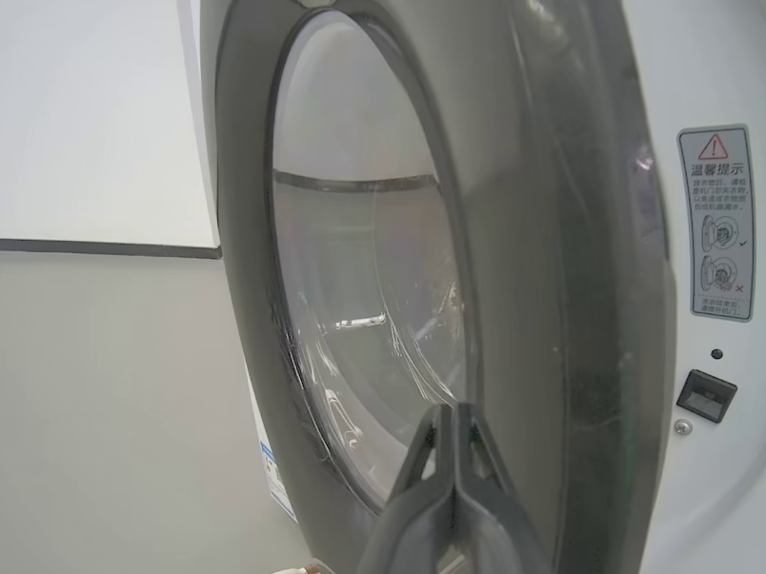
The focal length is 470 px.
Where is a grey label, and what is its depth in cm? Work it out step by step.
Location: (715, 153)
Endpoints: (712, 128), (727, 318)
Apparent size = √((727 - 712)² + (318 - 128)²) = 191 px
Real size ≈ 8.1 cm
Depth = focal length · real size / apparent size = 470 · 8.1 / 191 = 19.9 cm
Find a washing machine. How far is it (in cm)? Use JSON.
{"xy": [749, 234], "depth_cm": 19.1}
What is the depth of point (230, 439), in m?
0.861
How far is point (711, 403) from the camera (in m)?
0.221
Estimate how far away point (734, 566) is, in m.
0.224
